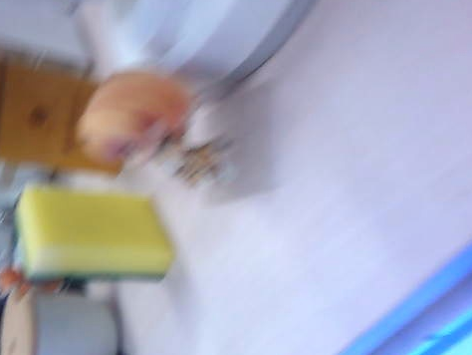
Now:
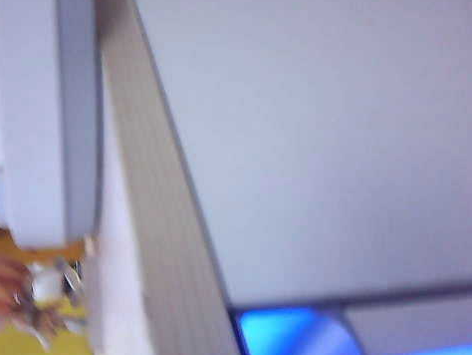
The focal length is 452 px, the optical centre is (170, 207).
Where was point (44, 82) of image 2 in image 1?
out of view
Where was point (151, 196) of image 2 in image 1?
out of view
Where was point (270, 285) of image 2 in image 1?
out of view
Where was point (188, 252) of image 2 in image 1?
out of view
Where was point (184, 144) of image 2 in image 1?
out of view
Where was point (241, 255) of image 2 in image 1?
out of view
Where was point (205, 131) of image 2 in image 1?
out of view
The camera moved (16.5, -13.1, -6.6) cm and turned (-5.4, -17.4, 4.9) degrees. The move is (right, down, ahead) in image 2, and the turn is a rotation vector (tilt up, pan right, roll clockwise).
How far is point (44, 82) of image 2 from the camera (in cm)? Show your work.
Same point in image 1: out of view, so can't triangulate
Depth by eye ≈ 22.4 cm
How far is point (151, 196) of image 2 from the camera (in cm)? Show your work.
Same point in image 1: out of view, so can't triangulate
Depth by eye ≈ 16.2 cm
